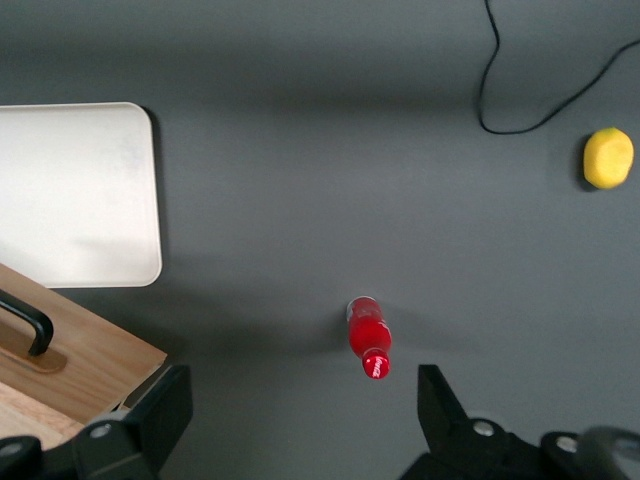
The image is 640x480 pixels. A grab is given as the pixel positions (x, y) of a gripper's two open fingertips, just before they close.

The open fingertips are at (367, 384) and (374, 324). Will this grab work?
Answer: Yes

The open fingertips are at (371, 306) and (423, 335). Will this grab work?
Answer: No

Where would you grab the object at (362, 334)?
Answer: [[351, 356], [396, 343]]

